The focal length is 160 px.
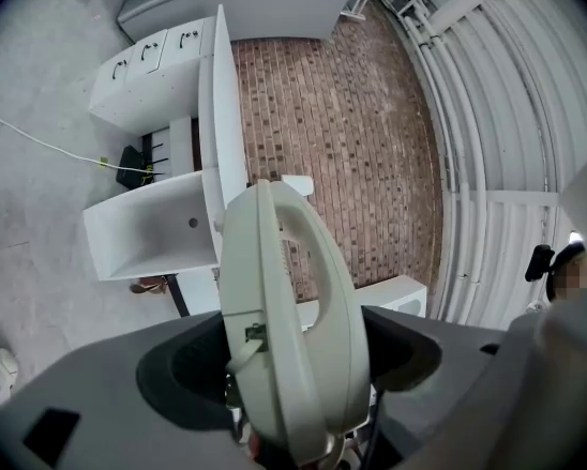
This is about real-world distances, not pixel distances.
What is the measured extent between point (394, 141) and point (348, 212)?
0.73 m

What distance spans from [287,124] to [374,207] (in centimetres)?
86.5

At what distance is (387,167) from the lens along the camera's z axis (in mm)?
1109

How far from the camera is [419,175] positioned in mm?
1165

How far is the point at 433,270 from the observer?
138.6 cm

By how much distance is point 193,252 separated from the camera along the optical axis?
714mm

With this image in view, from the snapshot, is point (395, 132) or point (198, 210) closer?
point (198, 210)

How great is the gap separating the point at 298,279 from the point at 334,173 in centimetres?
80.5

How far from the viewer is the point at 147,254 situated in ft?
2.37

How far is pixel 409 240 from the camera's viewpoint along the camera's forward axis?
4.130 ft

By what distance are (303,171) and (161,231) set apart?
100.3 cm

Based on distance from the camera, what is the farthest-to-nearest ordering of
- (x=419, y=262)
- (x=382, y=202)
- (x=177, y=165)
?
(x=419, y=262) → (x=382, y=202) → (x=177, y=165)

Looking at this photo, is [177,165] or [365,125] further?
[365,125]

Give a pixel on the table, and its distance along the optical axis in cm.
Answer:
(219, 121), 40.8 cm

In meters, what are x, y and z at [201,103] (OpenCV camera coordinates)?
(-0.310, -0.447, 0.409)

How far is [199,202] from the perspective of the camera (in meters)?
0.86

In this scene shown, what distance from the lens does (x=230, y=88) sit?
0.58 metres

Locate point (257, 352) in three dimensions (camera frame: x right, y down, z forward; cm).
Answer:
(-1.7, 5.8, 6.8)

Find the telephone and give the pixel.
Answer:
(290, 324)
